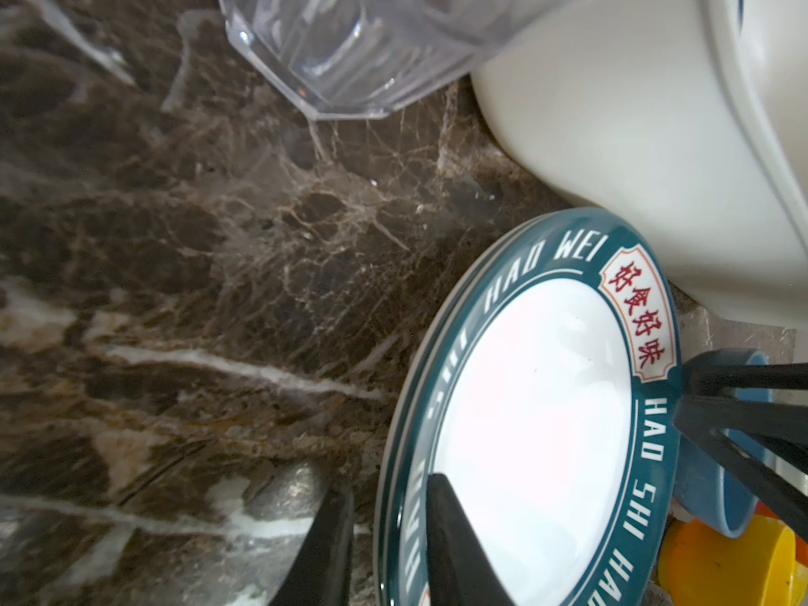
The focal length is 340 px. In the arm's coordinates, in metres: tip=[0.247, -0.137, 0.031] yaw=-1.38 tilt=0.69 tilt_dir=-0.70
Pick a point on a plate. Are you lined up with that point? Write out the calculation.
Plate: at (542, 390)
Where the gripper would land if lowered vertically: (385, 499)
Offset right in the picture ≈ 0.094 m
Offset up in the picture ≈ 0.010 m
Picture right, in the arm's axes = (cos(yaw), sin(yaw)) = (cos(-1.38), sin(-1.38)) = (0.190, -0.982)
Picture up, in the arm's axes = (-sin(yaw), cos(yaw)) = (0.982, 0.190)
Move = offset right · picture right + offset up · picture up = 0.094 · (0.190, -0.982) + 0.010 · (0.982, 0.190) = (0.028, -0.090) m
New position = tip + move = (0.247, -0.137) + (0.028, -0.090) = (0.275, -0.227) m
Length of the move = √(0.028² + (-0.090)²) = 0.094 m
Lined up (within 0.02 m)? 0.094 ≥ 0.02, so no
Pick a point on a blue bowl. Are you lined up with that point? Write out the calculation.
Blue bowl: at (713, 495)
Where the gripper would land if lowered vertically: (385, 499)
Offset right in the picture ≈ 0.218 m
Offset up in the picture ≈ -0.062 m
Picture right, in the arm's axes = (cos(yaw), sin(yaw)) = (cos(-1.38), sin(-1.38)) = (0.190, -0.982)
Picture up, in the arm's axes = (-sin(yaw), cos(yaw)) = (0.982, 0.190)
Move = offset right · picture right + offset up · picture up = 0.218 · (0.190, -0.982) + (-0.062) · (0.982, 0.190) = (-0.019, -0.226) m
New position = tip + move = (0.247, -0.137) + (-0.019, -0.226) = (0.228, -0.363) m
Length of the move = √((-0.019)² + (-0.226)²) = 0.227 m
Lined up (within 0.02 m)? 0.227 ≥ 0.02, so no
